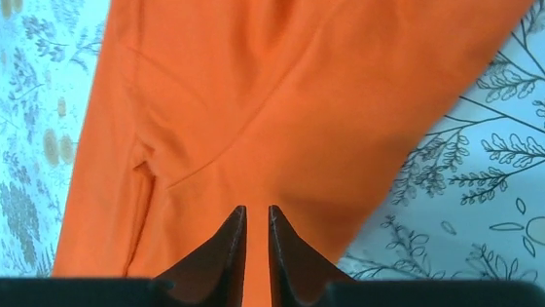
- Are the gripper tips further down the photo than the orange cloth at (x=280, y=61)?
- yes
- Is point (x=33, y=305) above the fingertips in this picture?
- no
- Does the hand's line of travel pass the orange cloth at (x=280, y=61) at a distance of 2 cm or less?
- no
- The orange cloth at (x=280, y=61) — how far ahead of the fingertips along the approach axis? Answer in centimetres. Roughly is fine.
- 6 cm
